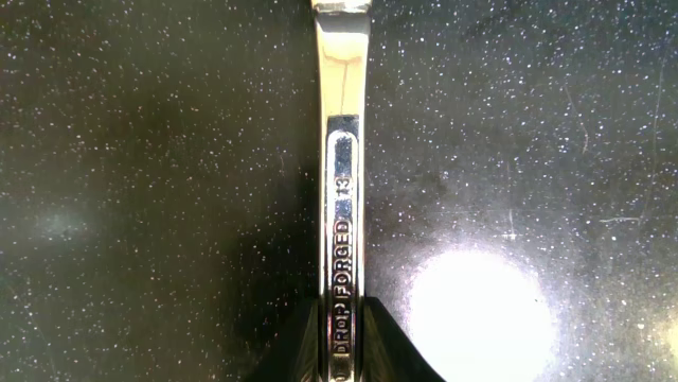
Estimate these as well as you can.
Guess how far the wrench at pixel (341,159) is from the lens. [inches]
3.6 inches
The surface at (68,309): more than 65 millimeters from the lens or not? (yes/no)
yes
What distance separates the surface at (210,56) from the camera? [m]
0.096 meters
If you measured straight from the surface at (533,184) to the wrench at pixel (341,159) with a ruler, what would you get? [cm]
5.6 centimeters
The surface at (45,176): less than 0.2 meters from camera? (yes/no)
yes
